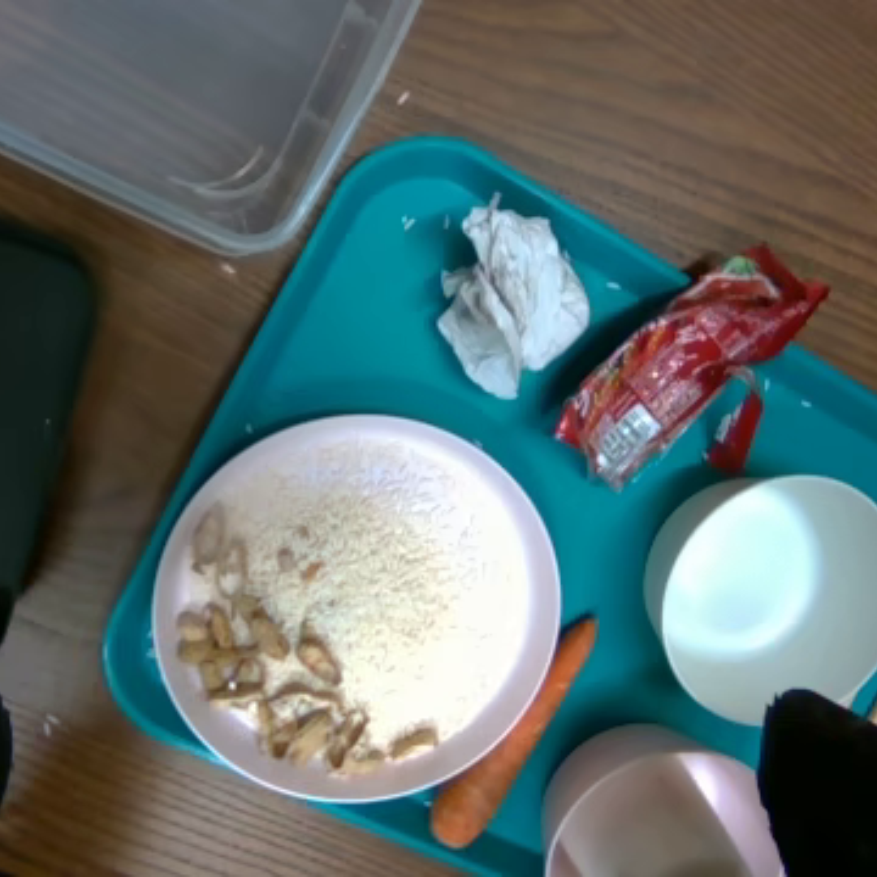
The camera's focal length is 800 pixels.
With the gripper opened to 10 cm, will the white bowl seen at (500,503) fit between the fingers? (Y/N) N
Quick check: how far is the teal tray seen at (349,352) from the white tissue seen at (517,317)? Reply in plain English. About 7.8 cm apart.
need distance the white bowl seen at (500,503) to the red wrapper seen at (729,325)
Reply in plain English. Around 13.0 cm, point to point.
